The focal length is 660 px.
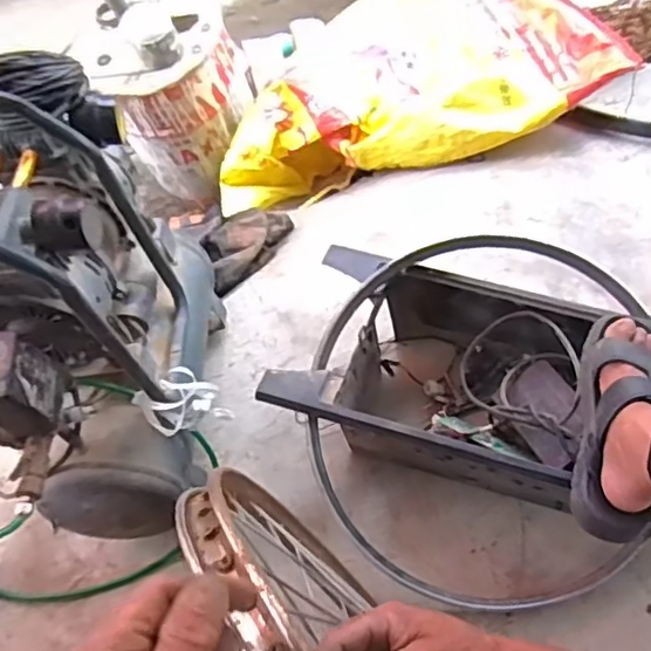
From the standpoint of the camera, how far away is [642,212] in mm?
1176

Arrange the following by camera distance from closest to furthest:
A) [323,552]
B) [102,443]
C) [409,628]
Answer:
1. [409,628]
2. [323,552]
3. [102,443]

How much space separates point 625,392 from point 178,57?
1078mm

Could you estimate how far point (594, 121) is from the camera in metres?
1.359

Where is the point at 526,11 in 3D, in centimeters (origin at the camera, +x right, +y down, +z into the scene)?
(42.3, -62.9, 139.9)

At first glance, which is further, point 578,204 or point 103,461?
point 578,204

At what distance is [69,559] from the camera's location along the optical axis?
100.5cm

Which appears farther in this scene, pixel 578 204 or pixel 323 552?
pixel 578 204

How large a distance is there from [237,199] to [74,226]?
0.716 m

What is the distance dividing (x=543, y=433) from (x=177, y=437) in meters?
0.486

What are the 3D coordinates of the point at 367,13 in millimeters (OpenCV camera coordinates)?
(121, -705, 1669)

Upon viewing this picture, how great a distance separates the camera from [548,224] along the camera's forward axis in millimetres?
1191

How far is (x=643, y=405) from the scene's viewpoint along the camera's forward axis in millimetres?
671

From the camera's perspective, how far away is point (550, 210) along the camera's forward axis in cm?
120.8

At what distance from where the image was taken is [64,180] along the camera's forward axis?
0.892 metres

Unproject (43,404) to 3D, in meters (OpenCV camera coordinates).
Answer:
(-0.285, 0.092, 0.766)

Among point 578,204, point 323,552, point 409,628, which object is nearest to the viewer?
point 409,628

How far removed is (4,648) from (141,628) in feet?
2.493

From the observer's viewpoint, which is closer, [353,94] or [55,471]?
[55,471]

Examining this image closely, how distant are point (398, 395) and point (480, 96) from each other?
0.664 metres

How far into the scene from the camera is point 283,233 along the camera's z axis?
1310 mm

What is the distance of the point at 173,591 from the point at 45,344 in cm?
55.0

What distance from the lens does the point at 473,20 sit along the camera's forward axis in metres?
1.419
